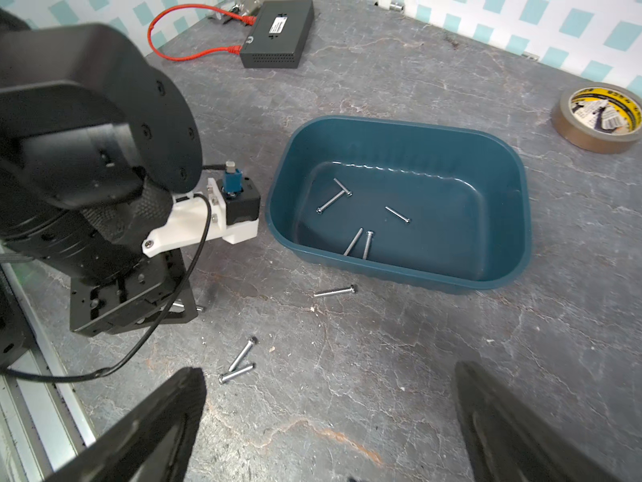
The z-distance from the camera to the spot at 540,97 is 0.38 m.
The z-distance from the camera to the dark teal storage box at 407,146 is 0.33 m.
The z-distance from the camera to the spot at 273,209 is 0.28 m.
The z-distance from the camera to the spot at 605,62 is 0.38 m.
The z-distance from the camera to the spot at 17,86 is 0.11 m.
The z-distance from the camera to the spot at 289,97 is 0.44 m.
